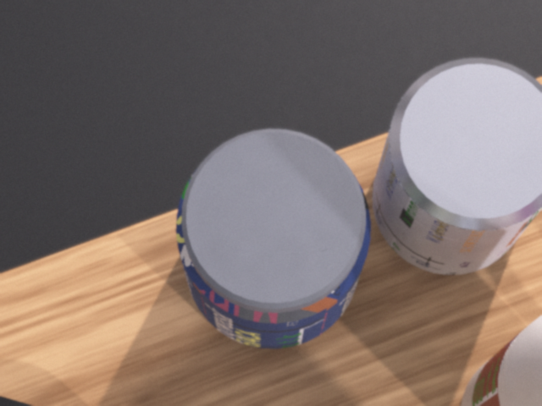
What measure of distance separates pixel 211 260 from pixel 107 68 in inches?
33.32

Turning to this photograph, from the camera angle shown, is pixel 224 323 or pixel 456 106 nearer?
pixel 456 106

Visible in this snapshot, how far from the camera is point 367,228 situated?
0.639 meters

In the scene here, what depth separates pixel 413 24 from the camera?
57.13 inches

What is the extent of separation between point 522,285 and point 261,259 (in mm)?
163

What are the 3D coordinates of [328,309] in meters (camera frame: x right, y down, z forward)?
(0.024, 0.045, 0.640)

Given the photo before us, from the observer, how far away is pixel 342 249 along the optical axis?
618 mm

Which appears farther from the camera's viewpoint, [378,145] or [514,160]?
[378,145]

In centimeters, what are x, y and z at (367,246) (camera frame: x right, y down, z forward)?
(4.0, 1.8, 63.8)

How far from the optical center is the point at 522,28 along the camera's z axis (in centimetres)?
145.1

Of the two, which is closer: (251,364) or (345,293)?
(345,293)

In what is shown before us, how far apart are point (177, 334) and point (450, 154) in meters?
0.171

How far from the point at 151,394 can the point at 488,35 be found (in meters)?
0.823

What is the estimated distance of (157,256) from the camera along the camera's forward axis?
725mm

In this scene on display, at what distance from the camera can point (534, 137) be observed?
625 millimetres

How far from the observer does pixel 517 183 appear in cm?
62.1

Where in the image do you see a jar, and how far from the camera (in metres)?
[273,238], 0.619 metres

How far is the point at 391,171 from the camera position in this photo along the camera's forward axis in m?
0.634
